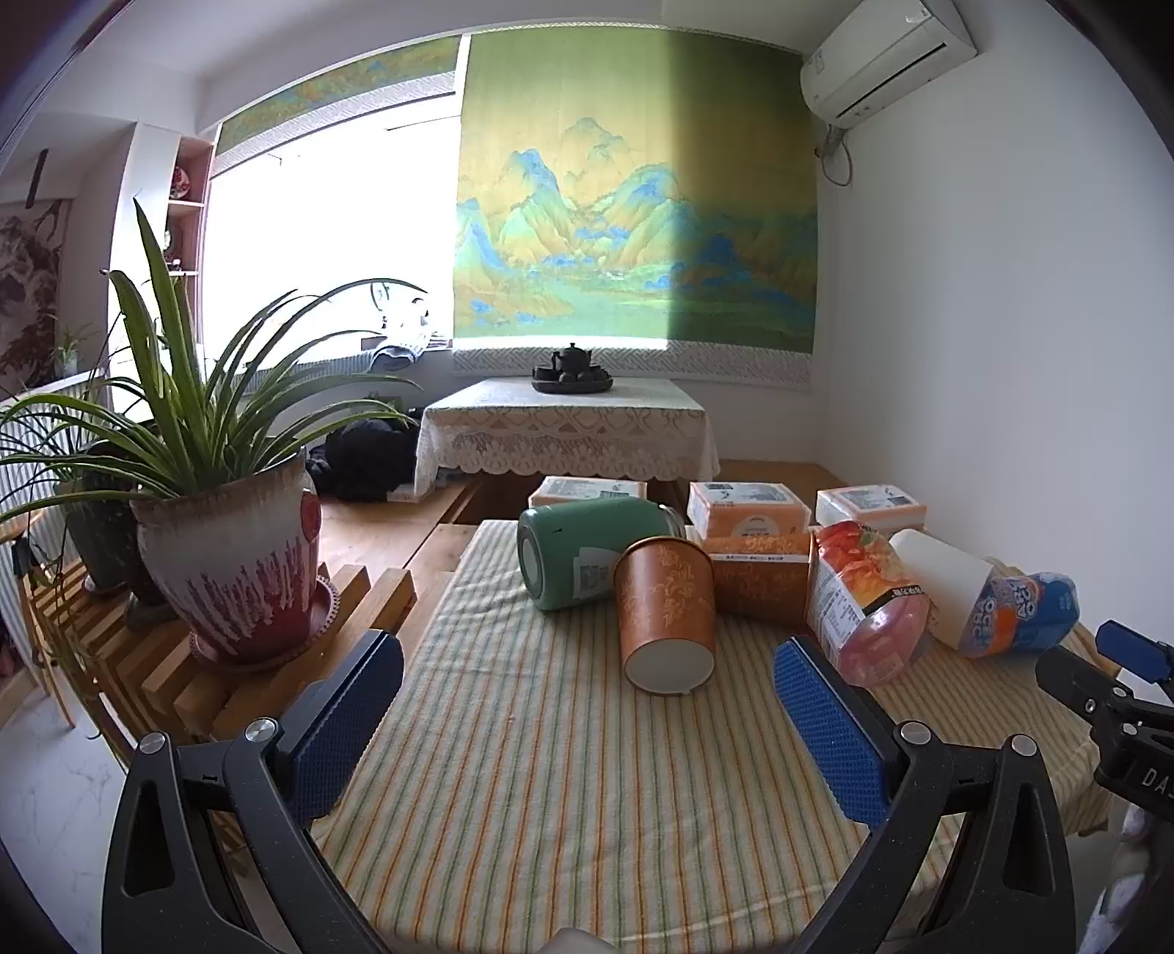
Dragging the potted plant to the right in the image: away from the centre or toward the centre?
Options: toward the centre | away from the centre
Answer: toward the centre
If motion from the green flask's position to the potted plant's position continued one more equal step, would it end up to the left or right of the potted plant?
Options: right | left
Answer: left
